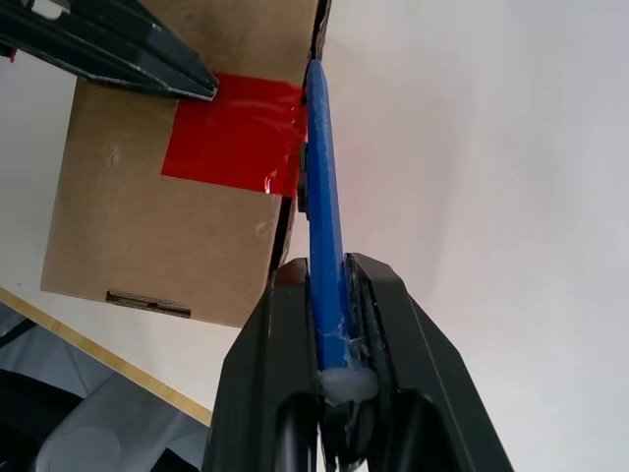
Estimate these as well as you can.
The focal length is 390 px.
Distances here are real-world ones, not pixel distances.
Let me check the distance from the spot at pixel (274, 171) to the spot at pixel (268, 293).
Around 7.3 centimetres
How far is the spot at pixel (150, 72) from me, looking through this camera?
Around 12.2 centimetres
Depth to the spot at pixel (196, 77), please.
Around 13.4 centimetres
Tell me: the spot at pixel (274, 171) or the spot at pixel (412, 305), which is nearer the camera?
The spot at pixel (412, 305)
What is the distance between the camera and the spot at pixel (268, 293)?
Around 7.4 centimetres
